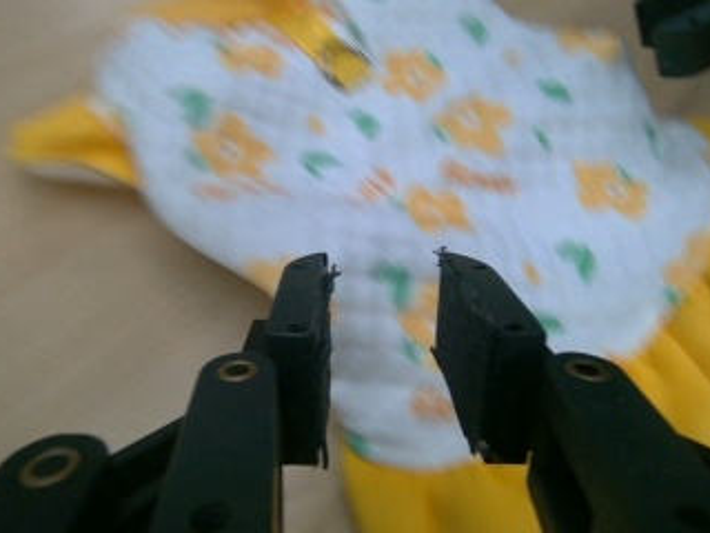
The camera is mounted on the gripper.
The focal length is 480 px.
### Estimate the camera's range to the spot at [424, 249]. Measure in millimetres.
Maybe 175 mm.

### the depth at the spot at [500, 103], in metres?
The depth is 0.22 m.

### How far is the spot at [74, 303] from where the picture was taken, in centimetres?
Its depth is about 17 cm.

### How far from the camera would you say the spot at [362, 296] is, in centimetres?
The spot at [362, 296] sits about 16 cm away.

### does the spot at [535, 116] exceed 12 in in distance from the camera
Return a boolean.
false

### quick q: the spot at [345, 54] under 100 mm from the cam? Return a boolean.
false

